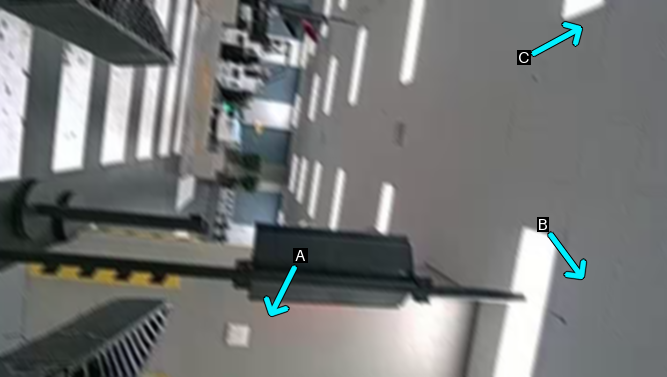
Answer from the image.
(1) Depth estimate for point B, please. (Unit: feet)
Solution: It's roughly 6.4 ft from the lens.
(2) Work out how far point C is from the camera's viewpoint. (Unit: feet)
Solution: Looks like 7.0 ft.
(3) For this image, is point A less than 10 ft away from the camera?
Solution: Yes
